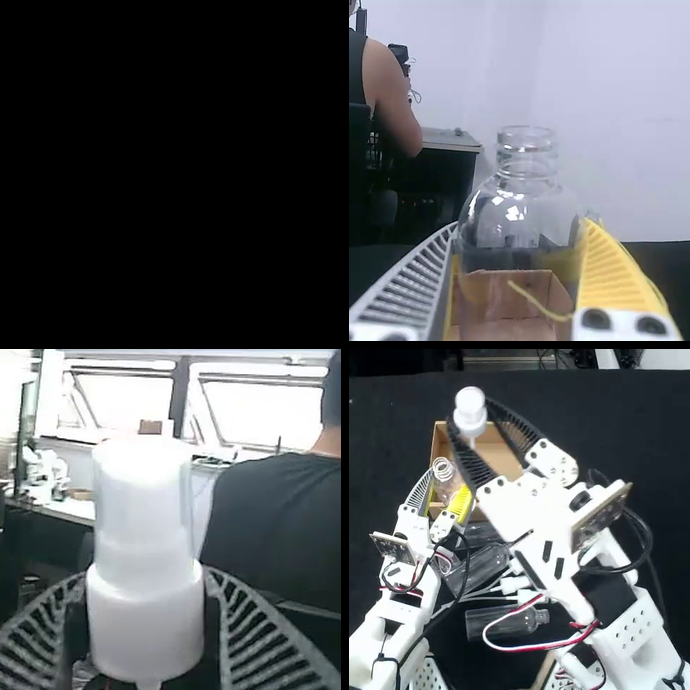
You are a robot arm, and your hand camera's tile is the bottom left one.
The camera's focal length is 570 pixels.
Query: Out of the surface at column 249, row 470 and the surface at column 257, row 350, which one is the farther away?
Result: Looks like the surface at column 257, row 350.
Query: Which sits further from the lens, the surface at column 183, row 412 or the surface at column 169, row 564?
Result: That would be the surface at column 183, row 412.
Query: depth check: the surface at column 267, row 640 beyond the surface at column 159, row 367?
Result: Nope.
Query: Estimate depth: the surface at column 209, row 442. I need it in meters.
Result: About 2.52 m from the camera.
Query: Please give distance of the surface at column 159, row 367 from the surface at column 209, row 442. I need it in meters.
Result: Around 0.47 m.
